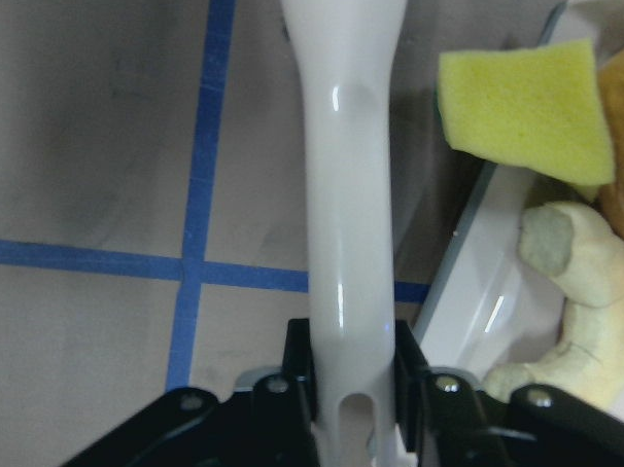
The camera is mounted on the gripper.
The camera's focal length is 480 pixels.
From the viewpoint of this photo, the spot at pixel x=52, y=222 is 7.6 in away.
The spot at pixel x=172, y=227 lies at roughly 8.0 in from the camera.
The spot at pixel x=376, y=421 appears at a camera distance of 5.4 in.
